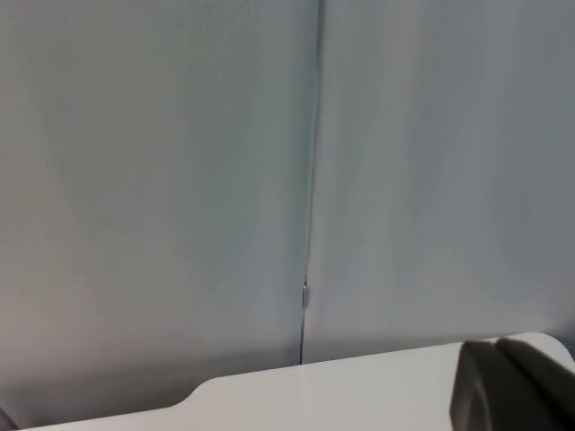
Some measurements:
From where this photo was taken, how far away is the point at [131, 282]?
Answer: 589 mm
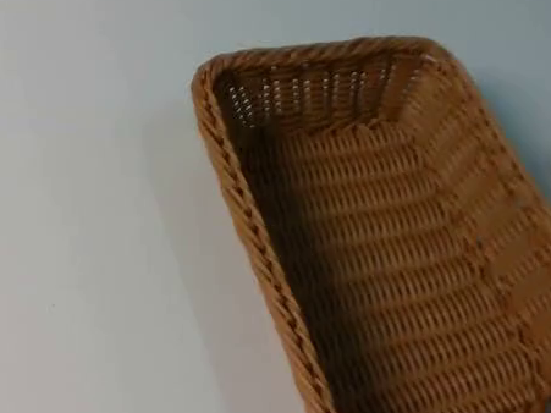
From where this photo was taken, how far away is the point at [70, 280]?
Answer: 454 mm
